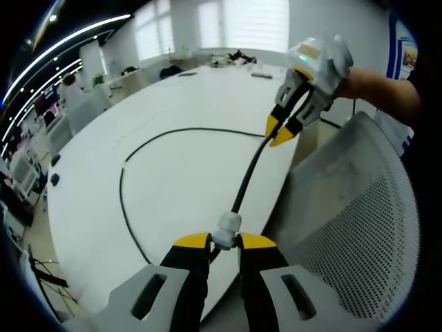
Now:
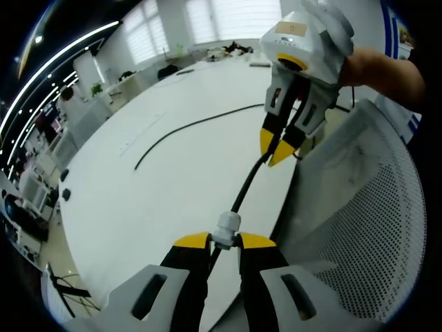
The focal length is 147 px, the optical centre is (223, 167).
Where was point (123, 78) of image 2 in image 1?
[126, 73]
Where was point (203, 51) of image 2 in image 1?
[207, 56]
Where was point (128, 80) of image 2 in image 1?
[130, 76]
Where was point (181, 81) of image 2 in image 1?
[182, 82]
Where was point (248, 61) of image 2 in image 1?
[250, 71]
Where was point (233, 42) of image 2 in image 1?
[238, 51]
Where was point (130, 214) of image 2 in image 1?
[117, 207]
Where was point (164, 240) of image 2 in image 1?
[149, 237]
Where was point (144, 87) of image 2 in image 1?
[145, 84]
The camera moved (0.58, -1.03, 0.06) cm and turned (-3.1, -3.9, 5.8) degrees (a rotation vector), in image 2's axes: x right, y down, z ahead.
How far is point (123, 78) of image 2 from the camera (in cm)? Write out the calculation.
Match in image 1: (126, 73)
Lens distortion: too large to triangulate
Depth by eye ≈ 206.5 cm
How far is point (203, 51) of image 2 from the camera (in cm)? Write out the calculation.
Match in image 1: (207, 56)
Lens distortion: too large to triangulate
Depth by eye ≈ 169.7 cm
